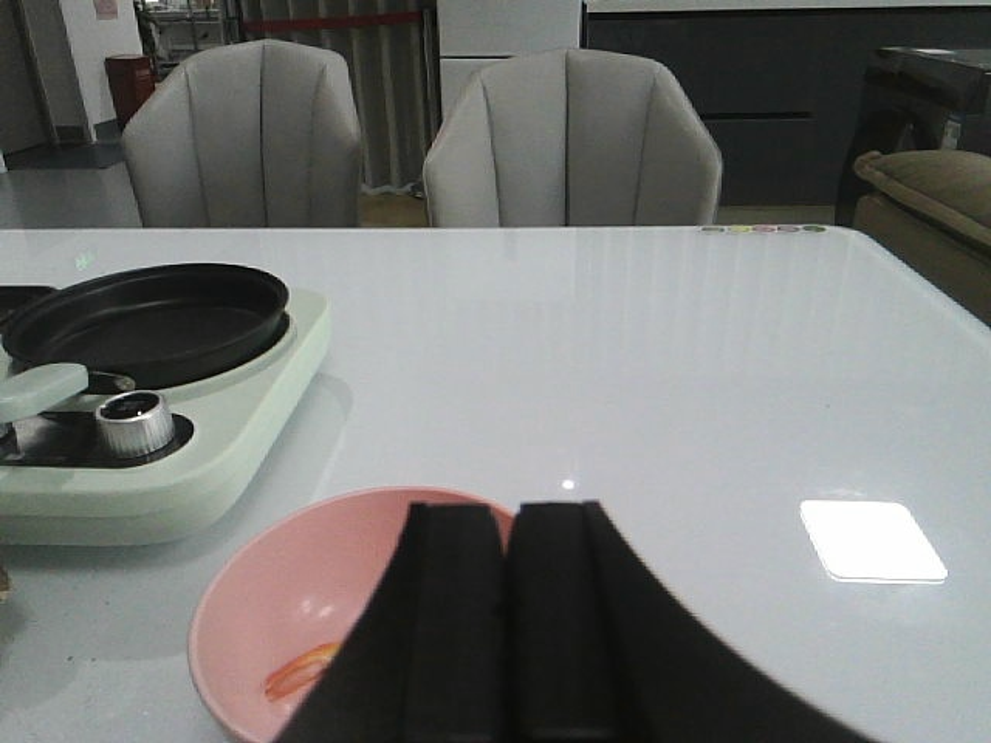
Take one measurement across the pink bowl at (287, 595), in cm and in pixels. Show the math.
True span ~ 12.6 cm
Opposite edges: (198, 692), (442, 489)
Apparent span = sqrt((442 - 198)**2 + (692 - 489)**2) = 317 px
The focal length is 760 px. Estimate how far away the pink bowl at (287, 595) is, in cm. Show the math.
Distance from the camera = focal length * true span / apparent span = 760 * 12.6 / 317 = 30.2 cm
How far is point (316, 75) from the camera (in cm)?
152.9
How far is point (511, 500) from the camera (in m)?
0.427
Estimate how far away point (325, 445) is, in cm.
48.4
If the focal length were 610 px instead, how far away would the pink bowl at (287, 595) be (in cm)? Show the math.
Distance from the camera = focal length * true span / apparent span = 610 * 12.6 / 317 = 24.2 cm
